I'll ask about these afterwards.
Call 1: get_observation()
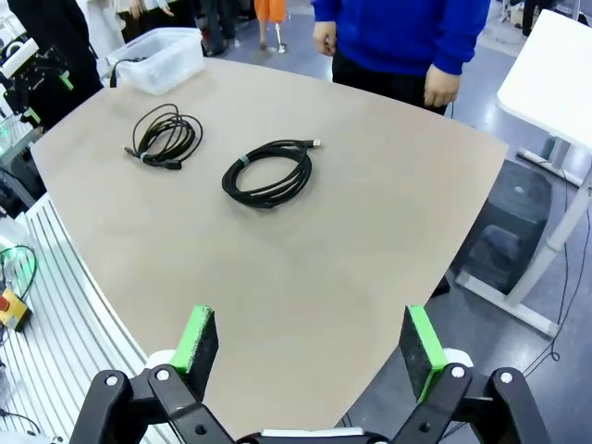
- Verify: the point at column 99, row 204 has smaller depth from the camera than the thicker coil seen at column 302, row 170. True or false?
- false
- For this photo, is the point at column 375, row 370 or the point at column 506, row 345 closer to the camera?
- the point at column 375, row 370
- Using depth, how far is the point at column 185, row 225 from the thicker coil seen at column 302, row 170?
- about 194 mm
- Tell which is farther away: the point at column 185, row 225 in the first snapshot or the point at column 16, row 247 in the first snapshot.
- the point at column 16, row 247 in the first snapshot
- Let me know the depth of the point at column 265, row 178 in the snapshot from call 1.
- about 518 mm
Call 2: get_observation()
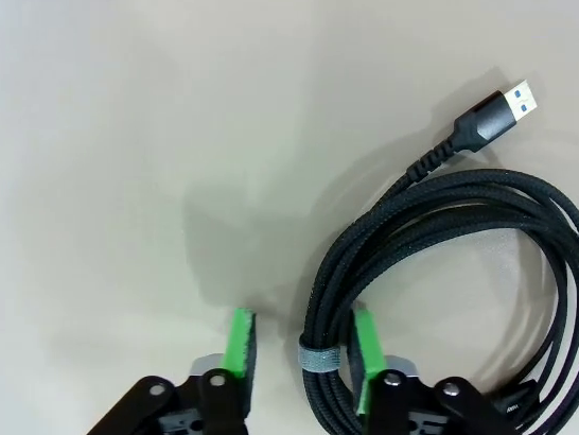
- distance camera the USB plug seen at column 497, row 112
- about 118 mm
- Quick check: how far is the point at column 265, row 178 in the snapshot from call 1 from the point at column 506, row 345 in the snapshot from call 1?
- about 1122 mm
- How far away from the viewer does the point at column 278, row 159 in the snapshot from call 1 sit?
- about 540 mm
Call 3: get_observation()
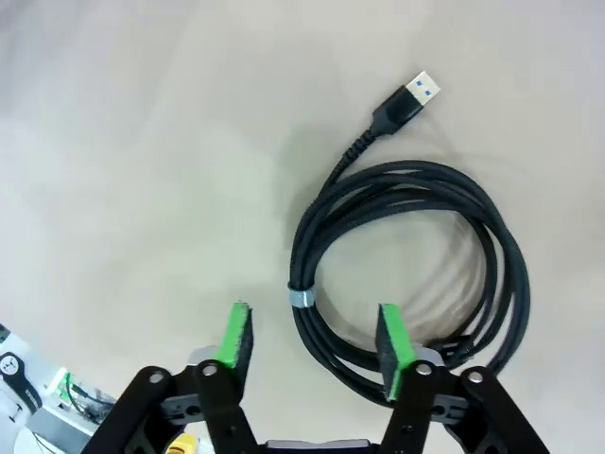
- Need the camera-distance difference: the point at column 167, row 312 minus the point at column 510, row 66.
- about 99 mm
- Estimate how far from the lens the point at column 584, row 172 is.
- about 149 mm
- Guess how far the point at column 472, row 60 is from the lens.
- about 135 mm
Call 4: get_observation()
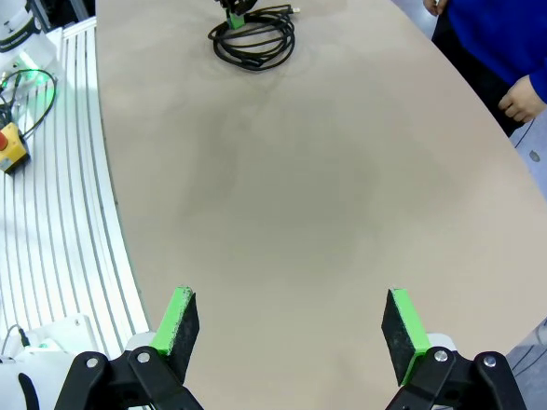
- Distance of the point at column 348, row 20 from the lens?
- about 556 mm
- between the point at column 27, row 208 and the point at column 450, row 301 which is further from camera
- the point at column 27, row 208
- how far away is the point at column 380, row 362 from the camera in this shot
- about 338 mm
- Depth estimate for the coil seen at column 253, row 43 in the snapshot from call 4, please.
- about 521 mm
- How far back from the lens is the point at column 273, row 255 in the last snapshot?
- about 384 mm
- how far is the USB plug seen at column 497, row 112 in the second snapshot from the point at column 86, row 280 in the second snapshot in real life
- about 185 mm
